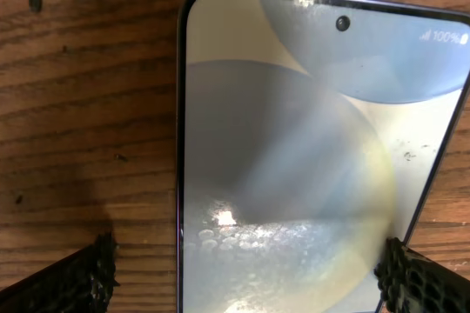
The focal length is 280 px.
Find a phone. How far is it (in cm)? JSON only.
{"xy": [325, 82], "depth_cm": 7.8}
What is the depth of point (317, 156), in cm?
8.6
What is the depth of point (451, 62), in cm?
7.8
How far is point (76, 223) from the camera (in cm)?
9.4
